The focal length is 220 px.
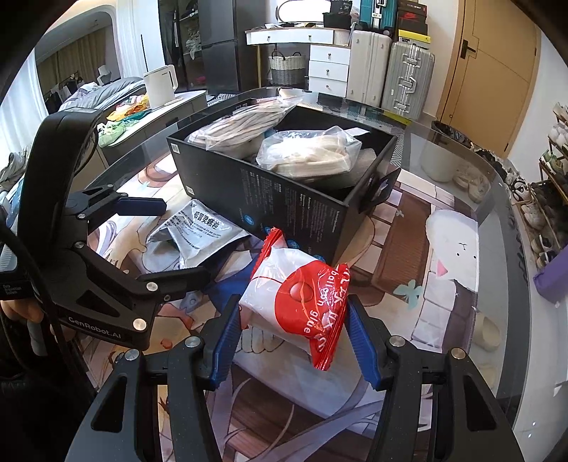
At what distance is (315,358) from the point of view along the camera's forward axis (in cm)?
9.5

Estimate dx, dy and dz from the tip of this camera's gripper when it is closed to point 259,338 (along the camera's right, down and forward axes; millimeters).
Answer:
(-25, 25, 6)

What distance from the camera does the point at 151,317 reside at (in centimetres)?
9.4

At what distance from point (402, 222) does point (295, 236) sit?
0.398 feet

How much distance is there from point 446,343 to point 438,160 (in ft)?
1.170

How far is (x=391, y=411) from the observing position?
0.044 metres

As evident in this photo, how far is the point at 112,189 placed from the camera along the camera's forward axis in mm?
163

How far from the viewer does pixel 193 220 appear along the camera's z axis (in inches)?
7.25

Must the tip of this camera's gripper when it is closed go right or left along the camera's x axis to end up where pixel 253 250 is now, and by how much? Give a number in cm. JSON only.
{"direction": "left", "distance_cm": 3.5}

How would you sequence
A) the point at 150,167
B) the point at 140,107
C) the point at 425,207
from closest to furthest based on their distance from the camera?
the point at 425,207
the point at 150,167
the point at 140,107

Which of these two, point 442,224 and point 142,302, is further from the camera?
point 442,224

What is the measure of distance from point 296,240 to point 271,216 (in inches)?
0.95

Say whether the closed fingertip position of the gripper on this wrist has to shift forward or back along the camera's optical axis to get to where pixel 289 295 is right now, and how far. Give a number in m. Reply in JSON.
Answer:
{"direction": "back", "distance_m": 0.024}

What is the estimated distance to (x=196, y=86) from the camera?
6.487ft

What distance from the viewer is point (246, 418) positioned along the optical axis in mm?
102

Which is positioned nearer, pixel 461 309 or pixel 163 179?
pixel 461 309

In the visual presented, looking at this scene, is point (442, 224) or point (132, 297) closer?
point (132, 297)

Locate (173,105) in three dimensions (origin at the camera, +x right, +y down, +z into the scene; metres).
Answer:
(-0.580, -0.672, 0.762)

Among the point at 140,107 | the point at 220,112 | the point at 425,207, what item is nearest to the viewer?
the point at 220,112

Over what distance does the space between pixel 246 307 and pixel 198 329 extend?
59 millimetres

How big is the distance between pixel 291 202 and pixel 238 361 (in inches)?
4.19

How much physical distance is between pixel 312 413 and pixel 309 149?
0.153m

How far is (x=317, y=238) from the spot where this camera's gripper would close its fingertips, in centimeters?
4.3

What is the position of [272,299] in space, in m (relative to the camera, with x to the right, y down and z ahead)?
(-0.011, 0.026, 0.105)

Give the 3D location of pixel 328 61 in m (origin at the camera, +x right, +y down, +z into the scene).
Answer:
(0.274, -1.518, 1.300)

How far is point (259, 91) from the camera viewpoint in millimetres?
506

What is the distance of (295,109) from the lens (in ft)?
0.639
